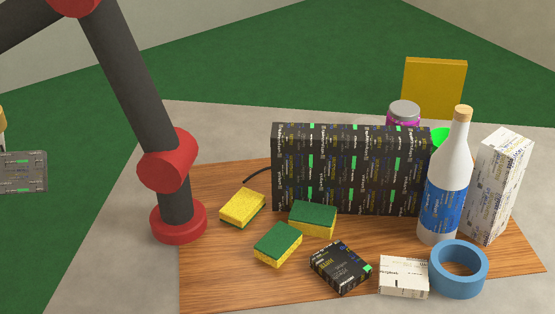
In the real scene, the bottle seen at (447,182) and the sponge seen at (242,208) are separated by 41.0 cm, point to point.
In the real scene, the surface at (55,299) and the box seen at (350,167) are separated by 60.0 cm, point to point.
In the real scene, the surface at (20,231) and the surface at (154,288) are separated by 156.8 cm, point to point.
In the real scene, the surface at (461,226) and the surface at (366,271) are separated by 24.1 cm, point to point.
In the real scene, the surface at (266,152) and the surface at (366,170) are separated by 32.3 cm, point to point.
Looking through the camera, the sponge seen at (242,208) is about 117.7 cm away.
The surface at (20,231) is farther from the camera than the bottle seen at (447,182) by 136.0 cm.
